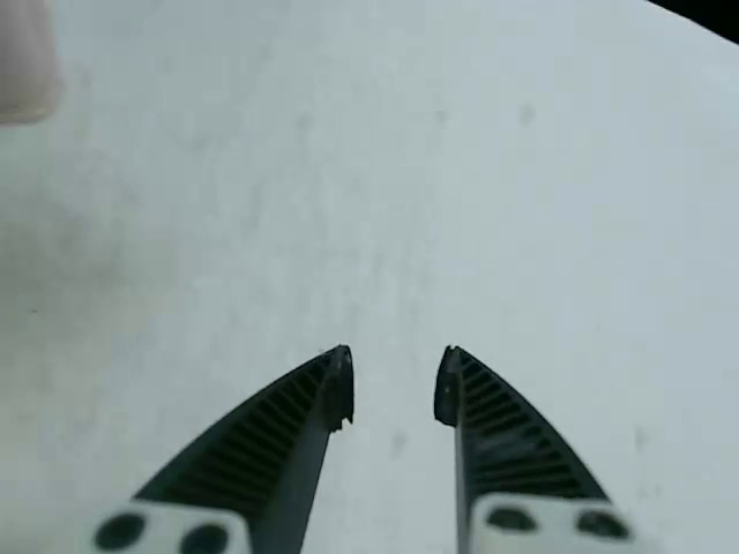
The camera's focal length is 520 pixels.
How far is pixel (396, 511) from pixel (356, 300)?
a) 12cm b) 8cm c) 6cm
a
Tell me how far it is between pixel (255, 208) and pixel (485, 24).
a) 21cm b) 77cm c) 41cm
a
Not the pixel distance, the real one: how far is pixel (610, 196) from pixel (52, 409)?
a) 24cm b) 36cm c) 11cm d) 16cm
b
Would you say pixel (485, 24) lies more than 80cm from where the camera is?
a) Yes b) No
b
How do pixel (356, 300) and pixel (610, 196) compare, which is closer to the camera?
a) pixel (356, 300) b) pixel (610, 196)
a
